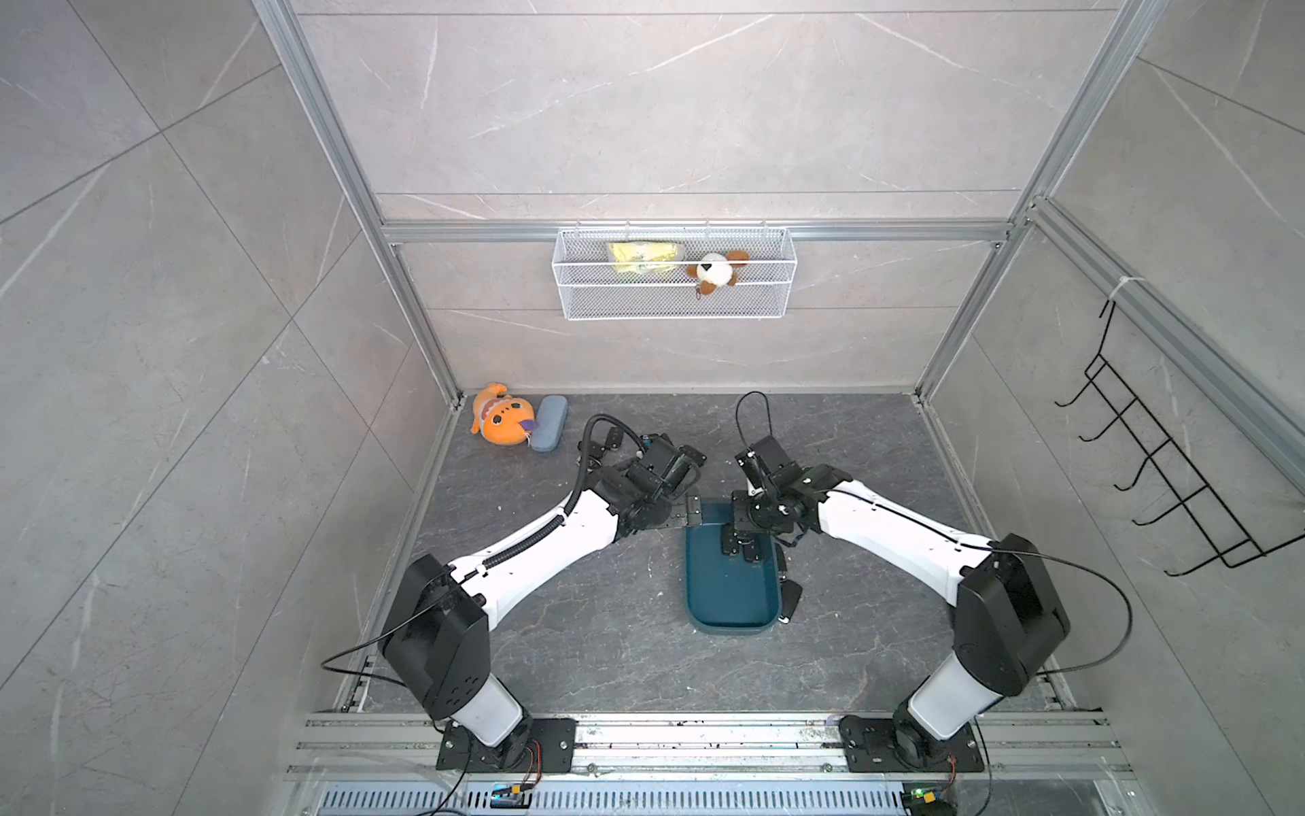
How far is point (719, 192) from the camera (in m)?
0.896
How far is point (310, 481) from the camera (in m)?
0.787
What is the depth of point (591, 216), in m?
0.931
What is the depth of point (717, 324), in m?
1.126
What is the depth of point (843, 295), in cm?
106.3
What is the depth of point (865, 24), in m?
0.714
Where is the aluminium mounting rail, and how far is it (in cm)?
(1021, 747), 76.3 cm
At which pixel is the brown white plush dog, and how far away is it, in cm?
(712, 271), 87.2 cm
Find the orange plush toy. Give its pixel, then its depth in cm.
(501, 417), 107.0 cm
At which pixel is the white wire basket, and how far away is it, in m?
(707, 273), 0.873 m
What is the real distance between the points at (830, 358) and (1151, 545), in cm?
66.3
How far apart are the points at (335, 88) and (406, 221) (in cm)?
21.3
